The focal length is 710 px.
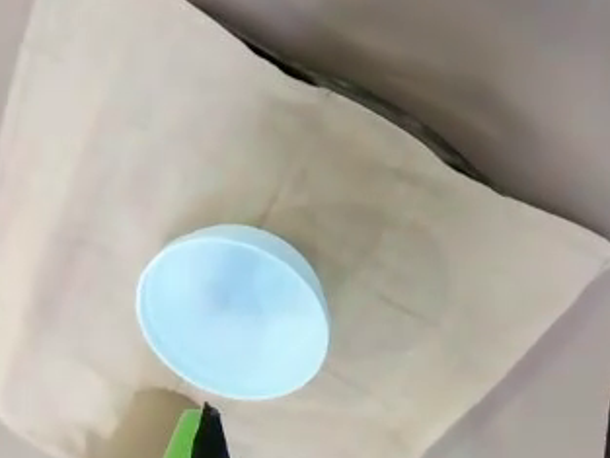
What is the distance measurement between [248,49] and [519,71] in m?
0.142

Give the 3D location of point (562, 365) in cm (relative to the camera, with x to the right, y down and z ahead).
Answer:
(16.8, 9.2, 44.0)

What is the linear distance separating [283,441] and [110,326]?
0.495 feet

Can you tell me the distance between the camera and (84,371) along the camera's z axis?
0.515 m

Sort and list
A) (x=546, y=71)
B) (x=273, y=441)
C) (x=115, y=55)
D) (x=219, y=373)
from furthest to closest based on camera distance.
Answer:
1. (x=273, y=441)
2. (x=219, y=373)
3. (x=115, y=55)
4. (x=546, y=71)

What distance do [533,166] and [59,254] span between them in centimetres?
30.8

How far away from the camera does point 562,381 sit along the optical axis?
1.466 feet

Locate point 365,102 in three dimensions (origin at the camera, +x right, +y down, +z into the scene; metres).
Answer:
(0.031, -0.067, 0.367)

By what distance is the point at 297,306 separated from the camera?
384 millimetres

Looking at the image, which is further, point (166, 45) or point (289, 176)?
point (289, 176)

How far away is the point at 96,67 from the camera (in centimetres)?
39.8

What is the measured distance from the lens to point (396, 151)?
373mm

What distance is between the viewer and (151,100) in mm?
388

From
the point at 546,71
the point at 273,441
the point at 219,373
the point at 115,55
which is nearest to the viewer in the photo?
the point at 546,71

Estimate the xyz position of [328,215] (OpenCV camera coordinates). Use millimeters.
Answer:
(13, -8, 406)

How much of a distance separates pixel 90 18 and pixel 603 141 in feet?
0.980

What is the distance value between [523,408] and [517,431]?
0.079 feet

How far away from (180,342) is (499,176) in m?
0.209

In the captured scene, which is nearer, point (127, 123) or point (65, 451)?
point (127, 123)

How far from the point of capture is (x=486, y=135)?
1.224 ft

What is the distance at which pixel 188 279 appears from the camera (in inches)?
15.44

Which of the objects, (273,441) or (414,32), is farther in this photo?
(273,441)

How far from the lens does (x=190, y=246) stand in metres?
0.379
